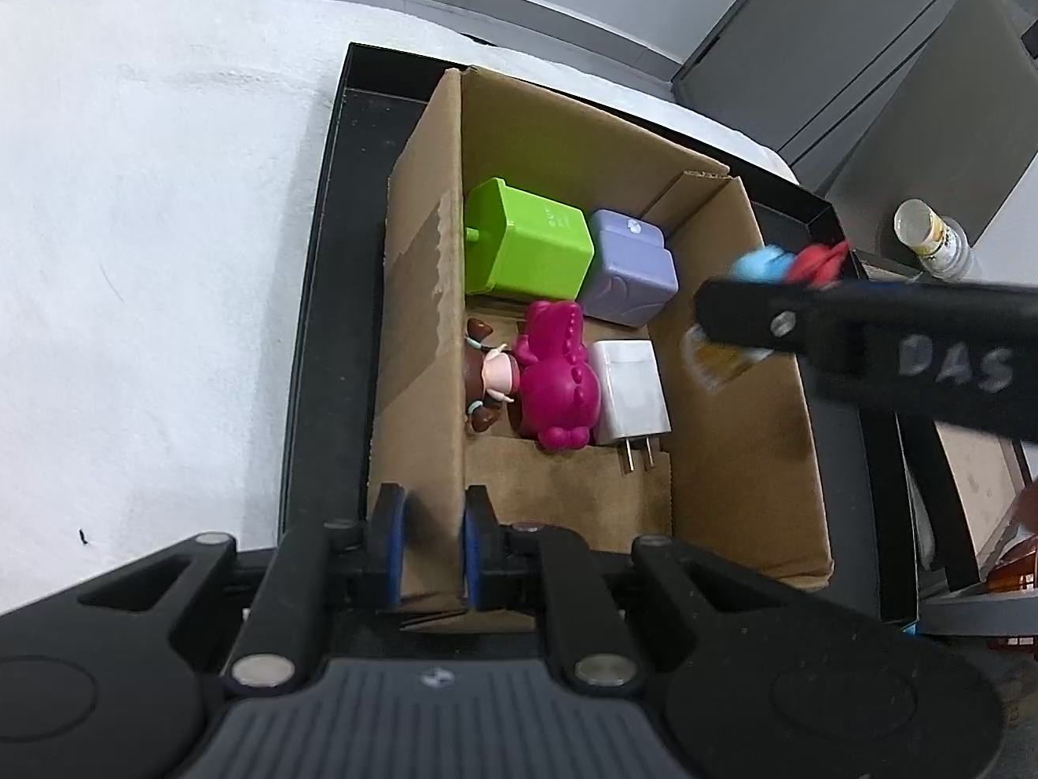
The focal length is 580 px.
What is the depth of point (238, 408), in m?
0.234
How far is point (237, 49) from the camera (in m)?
0.320
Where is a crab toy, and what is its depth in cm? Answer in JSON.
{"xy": [816, 265], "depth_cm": 13.3}
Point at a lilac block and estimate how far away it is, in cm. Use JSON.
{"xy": [631, 273], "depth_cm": 27.1}
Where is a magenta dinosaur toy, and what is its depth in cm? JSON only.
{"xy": [556, 379], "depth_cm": 24.8}
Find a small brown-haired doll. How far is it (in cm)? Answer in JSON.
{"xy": [489, 379], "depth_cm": 24.5}
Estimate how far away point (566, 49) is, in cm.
134.1
